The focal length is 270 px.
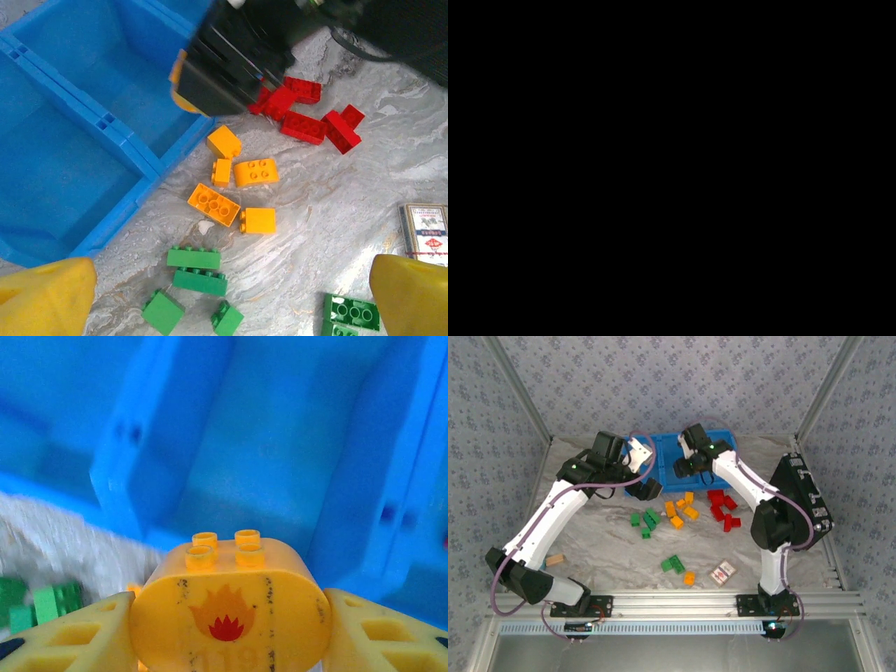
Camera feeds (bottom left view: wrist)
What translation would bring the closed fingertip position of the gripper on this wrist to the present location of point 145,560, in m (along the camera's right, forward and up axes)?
(-0.077, 0.165, -0.018)

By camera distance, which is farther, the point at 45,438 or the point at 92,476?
the point at 45,438

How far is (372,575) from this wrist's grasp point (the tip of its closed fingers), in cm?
8.7

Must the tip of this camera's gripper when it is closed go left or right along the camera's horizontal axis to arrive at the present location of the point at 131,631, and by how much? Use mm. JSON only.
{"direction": "left", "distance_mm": 24}

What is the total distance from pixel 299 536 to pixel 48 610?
0.226 meters

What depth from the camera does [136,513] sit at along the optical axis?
6.85 inches

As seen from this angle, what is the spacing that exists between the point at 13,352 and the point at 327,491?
28.7cm

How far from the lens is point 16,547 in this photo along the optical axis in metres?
0.270

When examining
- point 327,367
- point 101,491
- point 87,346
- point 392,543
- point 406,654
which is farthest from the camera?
point 87,346

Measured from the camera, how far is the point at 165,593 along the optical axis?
7.6 centimetres

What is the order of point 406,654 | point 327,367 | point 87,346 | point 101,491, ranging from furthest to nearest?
1. point 87,346
2. point 327,367
3. point 101,491
4. point 406,654

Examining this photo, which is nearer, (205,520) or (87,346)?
(205,520)

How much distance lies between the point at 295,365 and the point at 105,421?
0.196m

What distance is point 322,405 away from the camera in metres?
0.258

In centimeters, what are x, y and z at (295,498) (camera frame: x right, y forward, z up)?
(6.5, 25.1, 0.6)

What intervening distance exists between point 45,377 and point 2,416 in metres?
0.059

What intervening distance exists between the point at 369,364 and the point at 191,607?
277mm

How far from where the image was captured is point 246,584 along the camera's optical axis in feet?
0.243

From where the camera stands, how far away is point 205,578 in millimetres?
75

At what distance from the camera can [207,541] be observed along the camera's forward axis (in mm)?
94

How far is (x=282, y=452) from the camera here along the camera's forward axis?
256 mm

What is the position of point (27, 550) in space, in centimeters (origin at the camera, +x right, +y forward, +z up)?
(-19.7, 26.9, -4.6)

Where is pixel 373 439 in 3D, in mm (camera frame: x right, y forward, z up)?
(99, 180, 43)

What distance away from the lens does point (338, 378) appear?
25.9 centimetres

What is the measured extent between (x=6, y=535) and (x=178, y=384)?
0.240 m

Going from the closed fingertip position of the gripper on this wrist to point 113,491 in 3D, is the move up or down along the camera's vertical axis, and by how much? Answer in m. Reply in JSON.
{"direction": "up", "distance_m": 0.043}
